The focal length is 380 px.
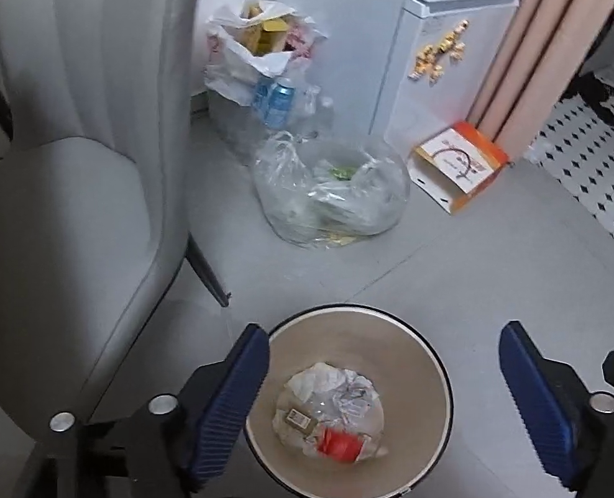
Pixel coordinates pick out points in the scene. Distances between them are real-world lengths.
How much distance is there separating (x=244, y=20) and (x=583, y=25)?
2.885ft

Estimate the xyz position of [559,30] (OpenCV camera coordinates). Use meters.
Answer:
(0.642, -0.587, 0.723)

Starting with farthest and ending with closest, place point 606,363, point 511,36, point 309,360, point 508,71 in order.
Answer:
point 508,71
point 511,36
point 309,360
point 606,363

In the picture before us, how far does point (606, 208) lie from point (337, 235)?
3.571 feet

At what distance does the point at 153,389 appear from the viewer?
77.0 cm

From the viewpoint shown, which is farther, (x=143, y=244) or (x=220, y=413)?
(x=143, y=244)

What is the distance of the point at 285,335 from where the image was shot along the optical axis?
452mm

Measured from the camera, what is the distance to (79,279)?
42.7 centimetres

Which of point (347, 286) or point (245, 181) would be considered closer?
point (347, 286)

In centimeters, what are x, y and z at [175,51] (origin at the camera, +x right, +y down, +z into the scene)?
(-11.9, -16.2, 28.1)

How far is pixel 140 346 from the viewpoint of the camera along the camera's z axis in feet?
2.678

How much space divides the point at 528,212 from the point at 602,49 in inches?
60.26

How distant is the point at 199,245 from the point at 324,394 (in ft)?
1.744

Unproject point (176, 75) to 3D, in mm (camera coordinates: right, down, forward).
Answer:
(-121, -149, 300)

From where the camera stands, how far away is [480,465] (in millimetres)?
706

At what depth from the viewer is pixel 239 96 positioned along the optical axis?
89.4 centimetres

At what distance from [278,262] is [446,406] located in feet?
2.030

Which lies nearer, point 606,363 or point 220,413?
point 220,413

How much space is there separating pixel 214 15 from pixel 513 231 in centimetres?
109.4

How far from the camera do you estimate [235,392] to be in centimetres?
9.6

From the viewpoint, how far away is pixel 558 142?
1306mm

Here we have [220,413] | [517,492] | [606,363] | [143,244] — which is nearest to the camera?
[220,413]

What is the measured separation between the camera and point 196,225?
0.985m
